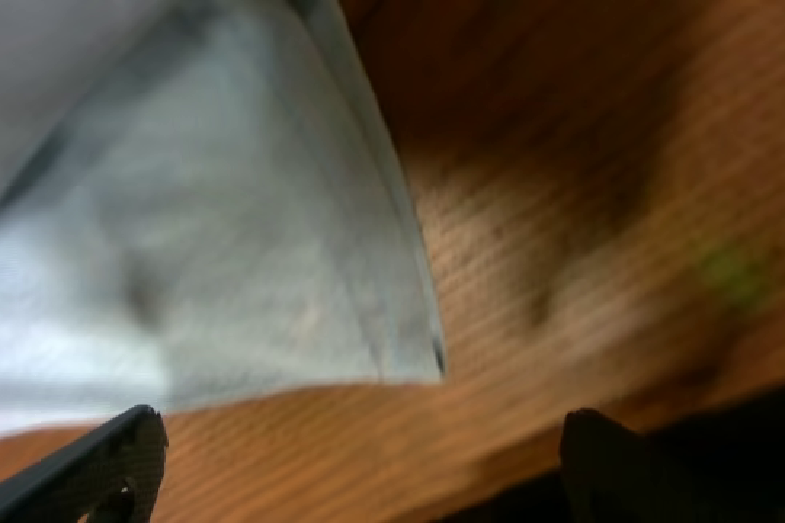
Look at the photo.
The side offset from the fingertips to the cloth @ (x=189, y=273) works out to thirty-seven millimetres left.
The cloth @ (x=189, y=273) is at a depth of one hundred two millimetres.
In the eye-in-hand camera, the up/down gap between the gripper's aim and the cloth @ (x=189, y=273) is twenty-six millimetres up.
